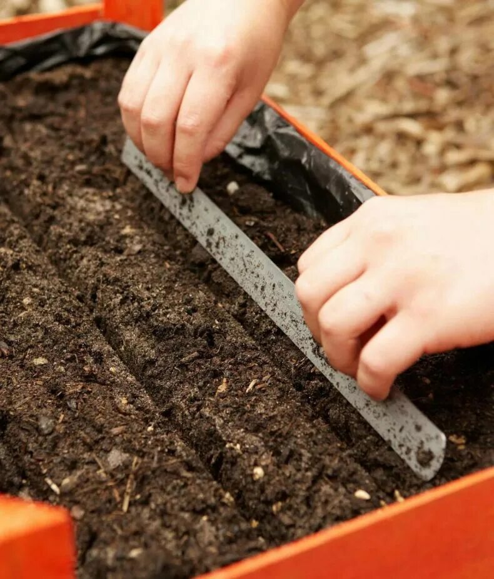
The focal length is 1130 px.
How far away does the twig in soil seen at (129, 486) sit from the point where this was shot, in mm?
588 millimeters.
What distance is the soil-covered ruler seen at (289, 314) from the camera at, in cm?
67.8 centimeters.
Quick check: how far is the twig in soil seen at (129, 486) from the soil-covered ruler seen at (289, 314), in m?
0.153 meters.
